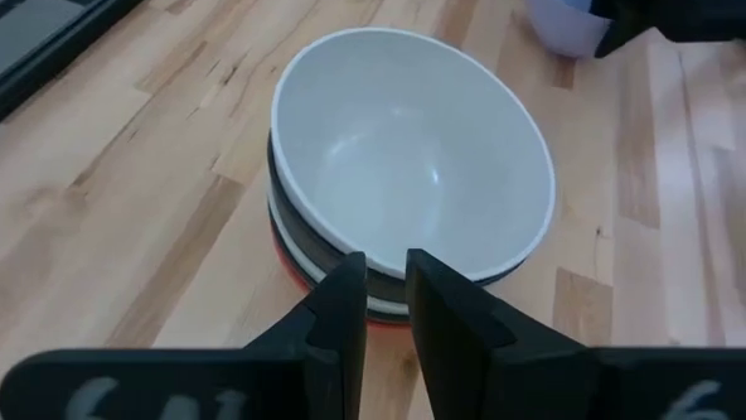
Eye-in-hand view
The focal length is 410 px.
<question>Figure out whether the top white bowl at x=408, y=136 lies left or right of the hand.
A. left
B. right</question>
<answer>B.</answer>
